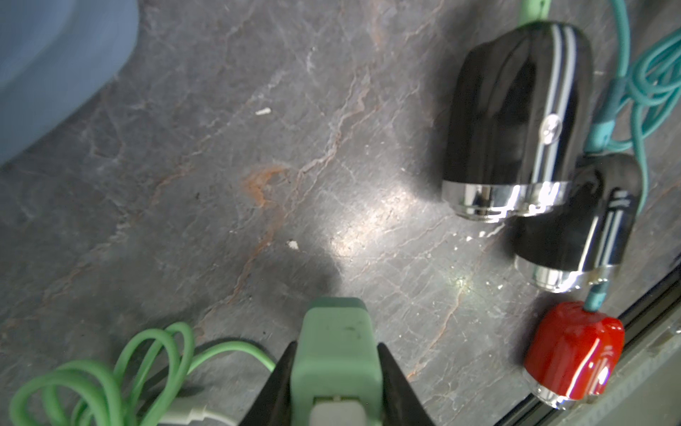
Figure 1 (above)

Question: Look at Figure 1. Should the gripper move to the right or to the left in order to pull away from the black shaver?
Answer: left

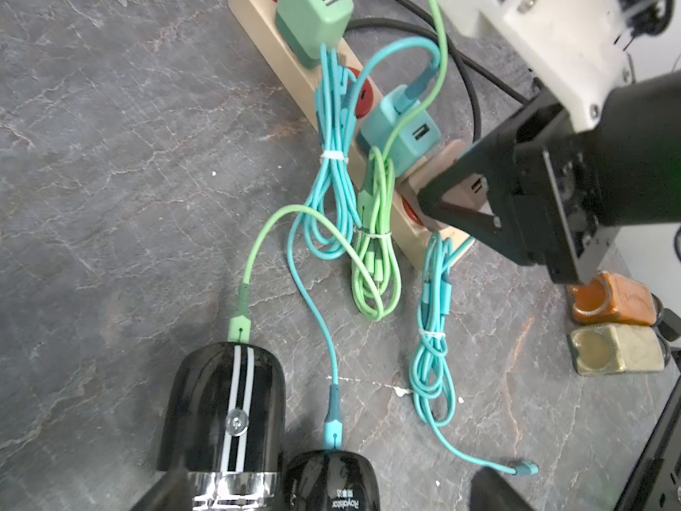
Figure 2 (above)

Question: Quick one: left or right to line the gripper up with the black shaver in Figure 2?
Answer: left

